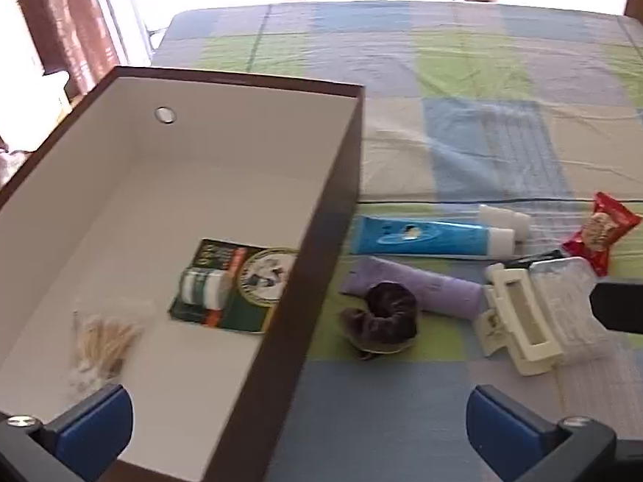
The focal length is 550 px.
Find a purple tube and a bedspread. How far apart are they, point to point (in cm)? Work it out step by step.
Purple tube: at (448, 293), depth ≈ 41.1 cm
Bedspread: at (496, 98), depth ≈ 61.6 cm
Difference in the image plane ≈ 25.2 cm
Depth difference = 61.6 − 41.1 = 20.5 cm
Straight-line distance = √(difference in the image plane² + depth difference²) = √(25.2² + 20.5²) = 32.5 cm
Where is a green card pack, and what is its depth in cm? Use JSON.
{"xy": [235, 286], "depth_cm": 45.7}
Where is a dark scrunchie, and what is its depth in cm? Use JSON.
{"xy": [382, 319], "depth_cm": 38.0}
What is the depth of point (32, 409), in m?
0.385
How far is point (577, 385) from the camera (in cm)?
37.3
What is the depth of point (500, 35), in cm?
72.2
